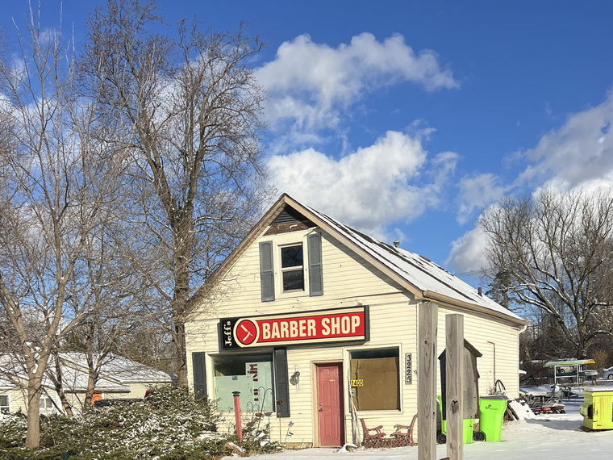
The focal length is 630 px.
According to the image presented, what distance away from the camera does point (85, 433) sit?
50.7 feet

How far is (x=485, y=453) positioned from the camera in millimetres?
12773

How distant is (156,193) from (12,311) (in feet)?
29.2

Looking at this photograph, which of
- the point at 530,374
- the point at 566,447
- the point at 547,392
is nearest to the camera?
the point at 566,447

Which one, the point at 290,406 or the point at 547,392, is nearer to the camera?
the point at 290,406

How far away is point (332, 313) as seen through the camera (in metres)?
16.3

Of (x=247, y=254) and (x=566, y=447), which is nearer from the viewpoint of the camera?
(x=566, y=447)

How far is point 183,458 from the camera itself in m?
13.3

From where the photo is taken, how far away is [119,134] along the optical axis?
55.4 feet

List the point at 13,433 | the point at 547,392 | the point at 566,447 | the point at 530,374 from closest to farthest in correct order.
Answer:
the point at 566,447
the point at 13,433
the point at 547,392
the point at 530,374

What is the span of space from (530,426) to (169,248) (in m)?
11.2

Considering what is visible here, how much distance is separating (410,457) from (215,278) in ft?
24.9

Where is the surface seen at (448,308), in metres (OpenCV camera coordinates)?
(3.71, 2.05, 16.56)

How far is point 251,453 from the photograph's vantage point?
593 inches

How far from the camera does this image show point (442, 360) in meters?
6.82

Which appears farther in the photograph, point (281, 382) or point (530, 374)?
point (530, 374)

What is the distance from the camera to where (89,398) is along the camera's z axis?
20.6m

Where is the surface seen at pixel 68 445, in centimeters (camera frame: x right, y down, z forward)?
(-515, 466, 1373)

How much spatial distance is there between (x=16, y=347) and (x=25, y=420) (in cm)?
588

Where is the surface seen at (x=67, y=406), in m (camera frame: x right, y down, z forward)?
(-7.62, 5.61, 20.17)

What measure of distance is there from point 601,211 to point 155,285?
125ft

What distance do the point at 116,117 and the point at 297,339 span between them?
359 inches

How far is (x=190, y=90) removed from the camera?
996 inches
